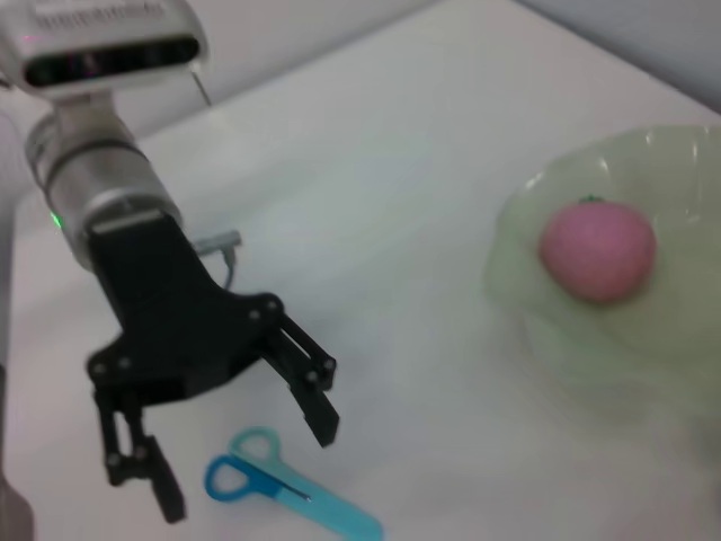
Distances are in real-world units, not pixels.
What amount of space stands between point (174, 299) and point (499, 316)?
23.1 centimetres

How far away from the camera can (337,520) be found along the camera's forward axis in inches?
14.97

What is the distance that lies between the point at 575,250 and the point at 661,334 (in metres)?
0.070

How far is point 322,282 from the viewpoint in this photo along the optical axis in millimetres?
526

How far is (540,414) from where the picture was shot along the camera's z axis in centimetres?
39.5

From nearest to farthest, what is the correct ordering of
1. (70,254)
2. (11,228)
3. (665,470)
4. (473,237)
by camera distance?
(665,470)
(473,237)
(70,254)
(11,228)

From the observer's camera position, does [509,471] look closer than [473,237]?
Yes

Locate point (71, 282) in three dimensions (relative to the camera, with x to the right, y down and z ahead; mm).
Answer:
(-267, 9, 620)

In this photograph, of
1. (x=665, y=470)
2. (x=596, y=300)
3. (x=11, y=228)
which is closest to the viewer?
(x=665, y=470)

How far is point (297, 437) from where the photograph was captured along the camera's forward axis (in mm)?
430

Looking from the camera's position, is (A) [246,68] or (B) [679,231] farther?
(A) [246,68]

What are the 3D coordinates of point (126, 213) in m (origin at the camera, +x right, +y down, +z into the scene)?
(-0.116, -0.028, 0.330)

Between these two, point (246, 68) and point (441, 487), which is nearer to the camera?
point (441, 487)

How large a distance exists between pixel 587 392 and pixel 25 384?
0.421 meters

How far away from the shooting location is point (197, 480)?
0.430 metres

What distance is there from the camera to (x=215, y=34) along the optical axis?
2.458 feet

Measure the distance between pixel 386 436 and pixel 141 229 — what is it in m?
0.191

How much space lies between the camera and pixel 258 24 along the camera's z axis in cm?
75.7

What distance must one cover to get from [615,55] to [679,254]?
0.278 m

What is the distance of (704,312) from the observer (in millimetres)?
409

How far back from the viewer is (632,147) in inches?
18.04

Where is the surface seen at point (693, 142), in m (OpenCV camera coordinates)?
(0.210, -0.084, 0.445)

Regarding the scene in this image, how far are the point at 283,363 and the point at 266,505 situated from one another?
139mm
